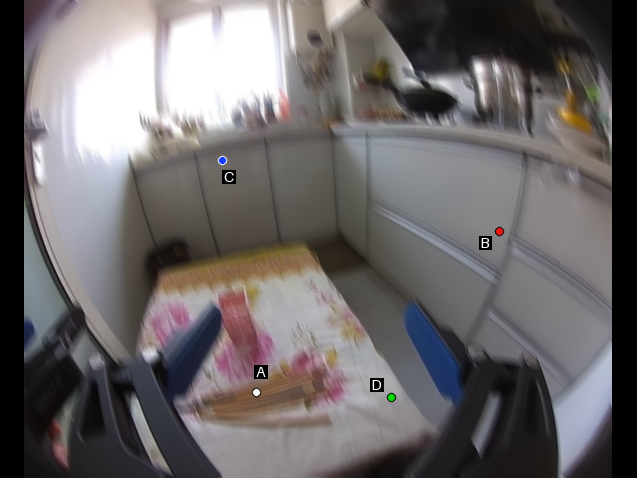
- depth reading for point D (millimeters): 336
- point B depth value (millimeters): 449
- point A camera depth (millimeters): 372
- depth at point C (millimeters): 1114
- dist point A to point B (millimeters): 692
